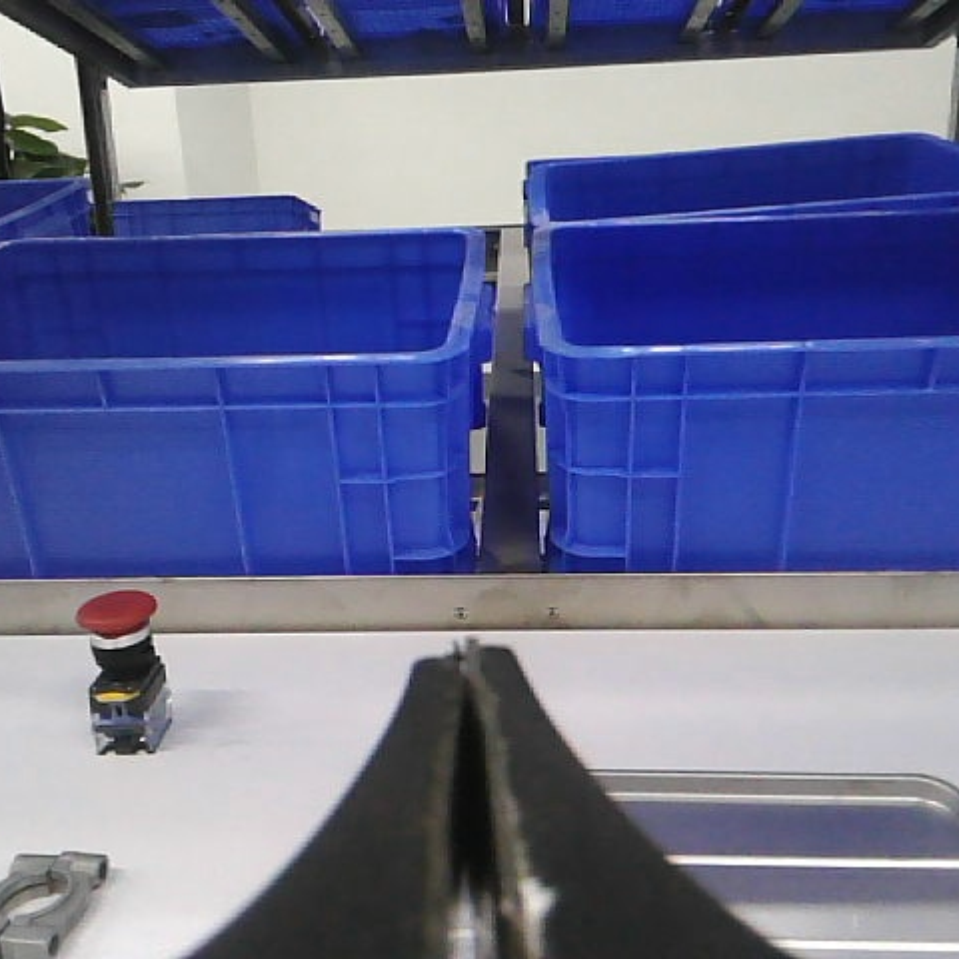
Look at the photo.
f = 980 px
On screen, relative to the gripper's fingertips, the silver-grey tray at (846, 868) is lower.
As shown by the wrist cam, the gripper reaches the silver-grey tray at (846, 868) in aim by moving down.
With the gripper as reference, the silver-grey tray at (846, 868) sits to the right.
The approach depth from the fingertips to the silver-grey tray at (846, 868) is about 8.5 inches.
